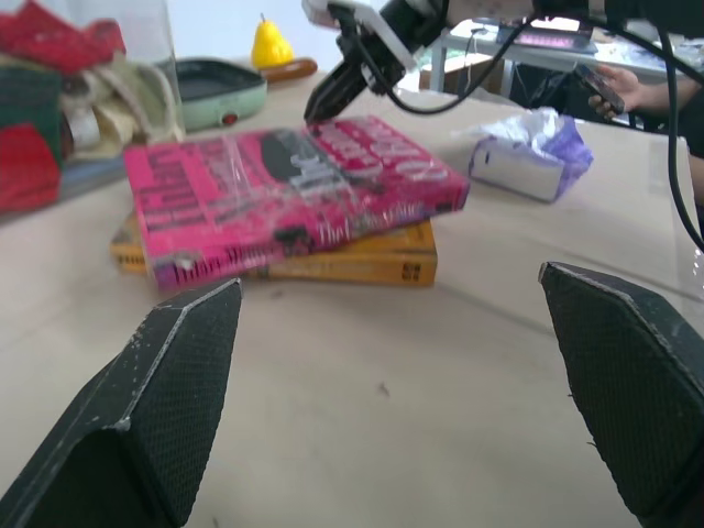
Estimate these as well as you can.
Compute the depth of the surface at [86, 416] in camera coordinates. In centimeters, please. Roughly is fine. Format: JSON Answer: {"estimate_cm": 6}
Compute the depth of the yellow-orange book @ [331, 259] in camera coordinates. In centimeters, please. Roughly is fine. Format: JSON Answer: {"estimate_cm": 30}
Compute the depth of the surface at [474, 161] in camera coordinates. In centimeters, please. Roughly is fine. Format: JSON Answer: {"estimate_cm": 45}
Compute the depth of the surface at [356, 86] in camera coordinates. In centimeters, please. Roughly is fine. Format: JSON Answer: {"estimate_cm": 39}
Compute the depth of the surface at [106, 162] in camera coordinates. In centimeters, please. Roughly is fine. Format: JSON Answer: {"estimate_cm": 41}
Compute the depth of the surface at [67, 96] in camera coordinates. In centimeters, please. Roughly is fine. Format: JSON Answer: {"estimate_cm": 36}
